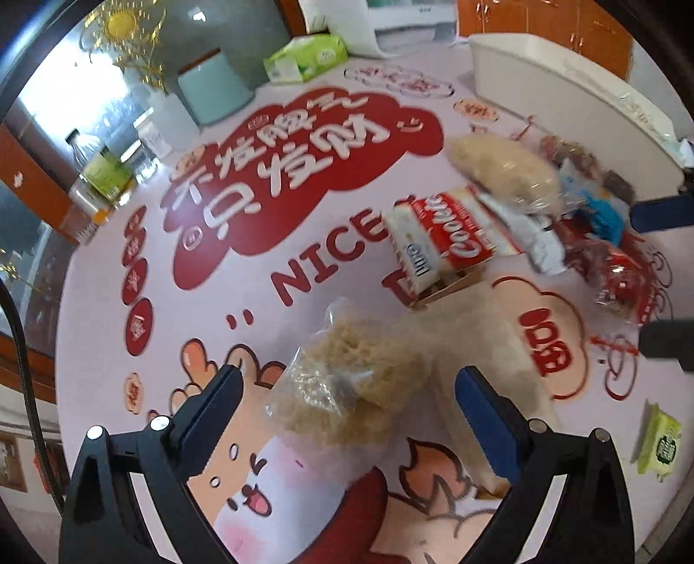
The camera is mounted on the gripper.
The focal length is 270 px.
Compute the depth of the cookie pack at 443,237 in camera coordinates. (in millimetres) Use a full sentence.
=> In camera coordinates, the cookie pack at 443,237 has a depth of 153 millimeters.
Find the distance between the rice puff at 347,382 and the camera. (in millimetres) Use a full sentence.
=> The rice puff at 347,382 lies at roughly 116 millimeters from the camera.
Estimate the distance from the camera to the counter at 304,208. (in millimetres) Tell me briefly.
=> The depth of the counter at 304,208 is 210 millimeters.
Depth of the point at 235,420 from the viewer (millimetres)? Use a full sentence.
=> The point at 235,420 has a depth from the camera of 150 millimeters.
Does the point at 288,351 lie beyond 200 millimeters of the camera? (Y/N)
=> N
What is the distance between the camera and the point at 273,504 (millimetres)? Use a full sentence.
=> From the viewpoint of this photo, the point at 273,504 is 122 millimeters away.
